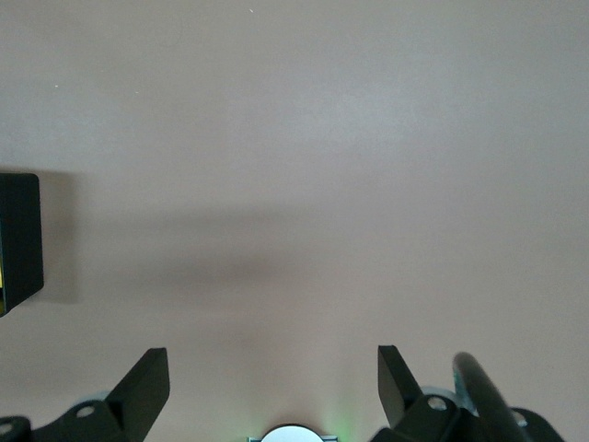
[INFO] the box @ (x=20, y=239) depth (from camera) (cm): 61
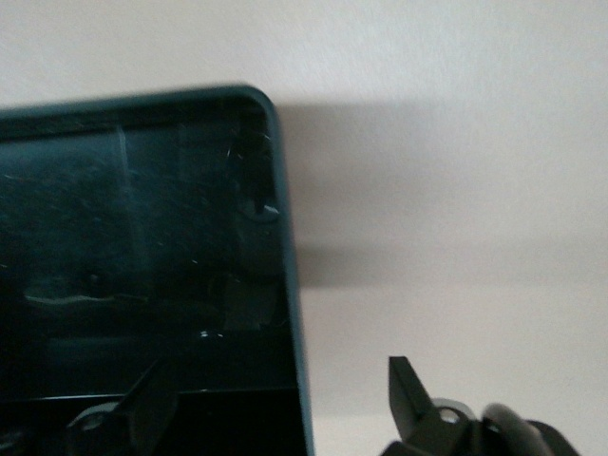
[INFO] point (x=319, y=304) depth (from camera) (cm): 28
